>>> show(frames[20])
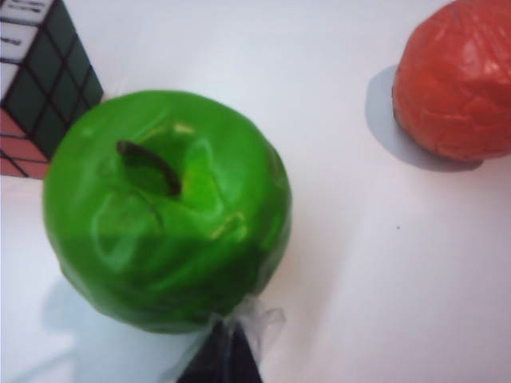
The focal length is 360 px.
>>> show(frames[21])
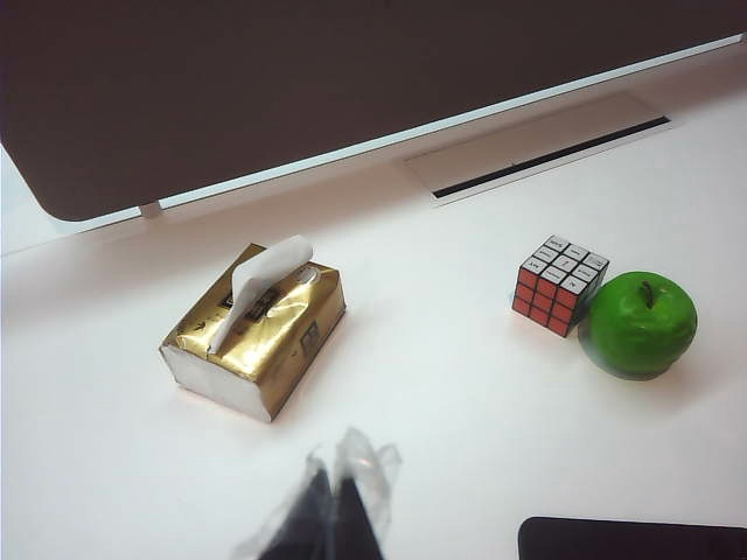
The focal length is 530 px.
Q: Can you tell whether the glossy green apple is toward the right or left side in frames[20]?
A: left
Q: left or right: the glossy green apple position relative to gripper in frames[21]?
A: right
